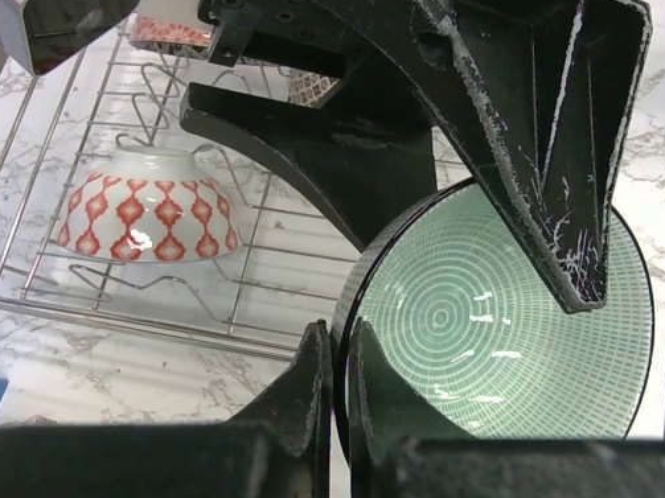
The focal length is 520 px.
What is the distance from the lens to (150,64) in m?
0.484

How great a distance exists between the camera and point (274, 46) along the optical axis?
0.185 metres

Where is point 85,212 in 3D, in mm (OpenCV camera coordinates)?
(-142, -21, 302)

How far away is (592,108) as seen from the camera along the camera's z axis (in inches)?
5.54

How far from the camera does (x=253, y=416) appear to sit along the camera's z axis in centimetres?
8.1

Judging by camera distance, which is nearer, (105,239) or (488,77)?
(488,77)

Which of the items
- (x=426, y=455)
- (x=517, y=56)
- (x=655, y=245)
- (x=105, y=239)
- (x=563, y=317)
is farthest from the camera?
(x=655, y=245)

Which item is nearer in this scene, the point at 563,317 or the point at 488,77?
the point at 488,77

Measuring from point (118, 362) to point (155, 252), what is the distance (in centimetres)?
14.8

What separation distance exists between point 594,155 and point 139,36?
0.314 metres

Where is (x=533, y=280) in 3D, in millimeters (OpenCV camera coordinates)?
(68, 11, 172)

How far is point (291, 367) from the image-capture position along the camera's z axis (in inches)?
4.16

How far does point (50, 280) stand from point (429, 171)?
0.350 m

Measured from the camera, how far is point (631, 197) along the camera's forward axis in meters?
0.390

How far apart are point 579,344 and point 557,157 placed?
71 mm

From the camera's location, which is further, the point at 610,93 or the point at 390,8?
the point at 610,93

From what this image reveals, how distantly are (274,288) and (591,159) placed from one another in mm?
291

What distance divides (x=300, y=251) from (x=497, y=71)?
0.954 feet

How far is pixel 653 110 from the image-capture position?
41.2 centimetres

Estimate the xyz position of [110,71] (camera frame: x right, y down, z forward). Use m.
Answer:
(-0.207, -0.165, 0.494)

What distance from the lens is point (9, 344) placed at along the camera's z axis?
1.372ft

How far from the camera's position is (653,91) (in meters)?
0.417

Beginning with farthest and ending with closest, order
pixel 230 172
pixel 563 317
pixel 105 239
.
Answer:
pixel 230 172 > pixel 105 239 > pixel 563 317
